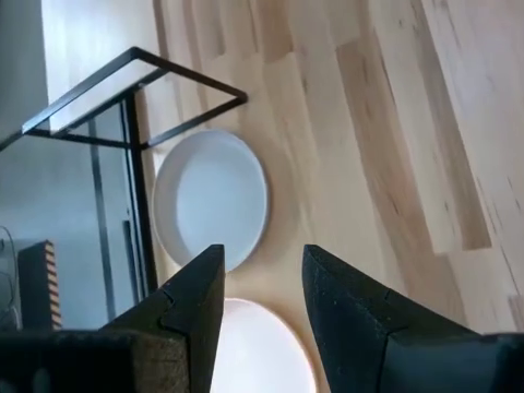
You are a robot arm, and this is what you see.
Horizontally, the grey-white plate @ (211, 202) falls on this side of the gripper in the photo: left
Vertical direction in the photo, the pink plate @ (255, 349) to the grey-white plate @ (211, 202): up.
